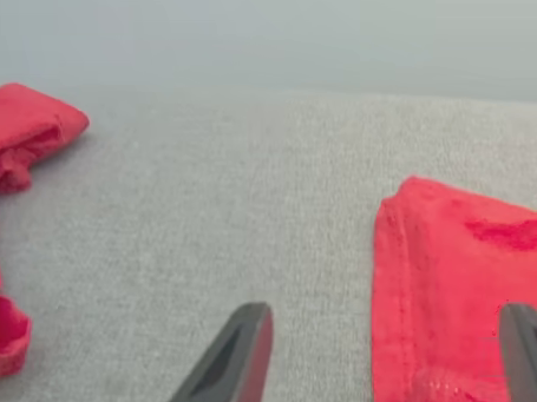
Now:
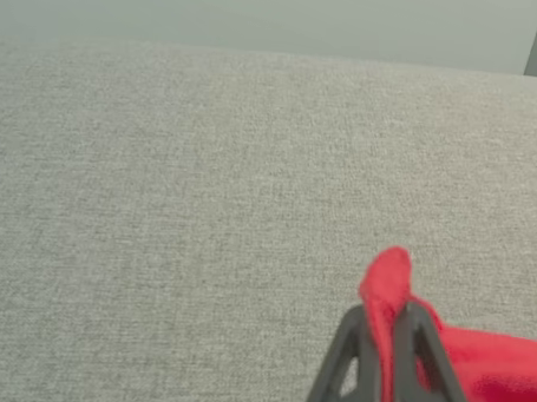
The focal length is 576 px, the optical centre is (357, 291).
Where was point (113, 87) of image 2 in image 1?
[262, 119]
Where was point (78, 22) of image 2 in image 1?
[204, 77]
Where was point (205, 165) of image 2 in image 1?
[340, 171]
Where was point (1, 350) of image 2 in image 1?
[216, 284]
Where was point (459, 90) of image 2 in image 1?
[536, 118]
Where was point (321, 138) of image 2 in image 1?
[426, 153]
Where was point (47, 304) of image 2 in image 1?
[242, 258]
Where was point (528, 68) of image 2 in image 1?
out of view
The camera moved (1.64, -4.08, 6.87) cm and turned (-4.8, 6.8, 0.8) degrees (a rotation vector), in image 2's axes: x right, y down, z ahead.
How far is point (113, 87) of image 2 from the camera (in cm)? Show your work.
Same point in image 1: (262, 119)
Lens distortion: small
Corrected for the turn = (262, 119) rotated by (4.8, -6.8, -0.8) degrees = (183, 61)
Parallax in x = 183 - 113 = 70 px
Pixels from centre = 183 - 357 = -174 px
Depth = (focal length * move right - pixels from centre * move ahead) / parallax = (576 * 1.64 - (-174) * 6.87) / 70 = (944.64 - (-1195.38)) / 70 = 2140.02 / 70 = 30.6 cm
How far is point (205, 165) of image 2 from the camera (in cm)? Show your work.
Same point in image 1: (340, 171)
Lens distortion: small
Corrected for the turn = (340, 171) rotated by (4.8, -6.8, -0.8) degrees = (268, 119)
Parallax in x = 268 - 205 = 63 px
Pixels from centre = 268 - 357 = -89 px
Depth = (focal length * move right - pixels from centre * move ahead) / parallax = (576 * 1.64 - (-89) * 6.87) / 63 = (944.64 - (-611.43)) / 63 = 1556.07 / 63 = 24.7 cm
